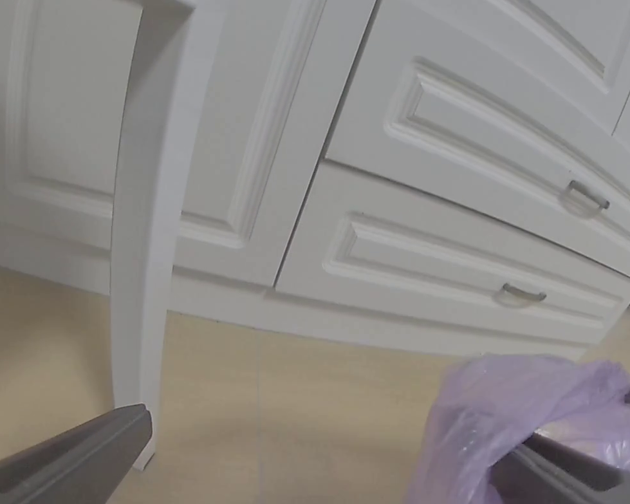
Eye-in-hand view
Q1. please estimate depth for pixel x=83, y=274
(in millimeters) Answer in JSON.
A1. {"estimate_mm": 389}

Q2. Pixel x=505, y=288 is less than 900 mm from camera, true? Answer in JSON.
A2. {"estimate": true}

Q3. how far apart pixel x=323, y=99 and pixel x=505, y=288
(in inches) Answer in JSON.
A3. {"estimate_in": 15.6}

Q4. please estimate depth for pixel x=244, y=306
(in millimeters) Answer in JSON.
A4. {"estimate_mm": 450}

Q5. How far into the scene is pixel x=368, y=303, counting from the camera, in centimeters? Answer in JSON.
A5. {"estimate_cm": 46.6}

